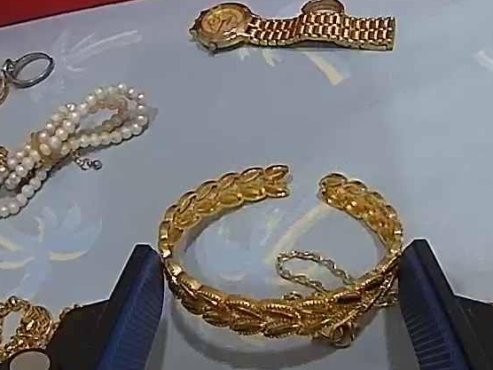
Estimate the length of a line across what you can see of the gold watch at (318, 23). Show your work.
Actual span ≈ 7.8 cm
Edge pixels: (191, 26), (394, 22)
Span in the image = √((394 - 191)² + (26 - 22)²) = 203 px
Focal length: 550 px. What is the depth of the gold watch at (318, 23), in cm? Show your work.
Depth = focal length · actual span / span in the image = 550 · 7.8 / 203 = 21.1 cm
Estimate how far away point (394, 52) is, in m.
0.190
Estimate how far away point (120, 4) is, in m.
0.244
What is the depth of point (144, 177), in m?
0.172
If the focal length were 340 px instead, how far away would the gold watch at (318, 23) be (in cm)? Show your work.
Depth = focal length · actual span / span in the image = 340 · 7.8 / 203 = 13.1 cm
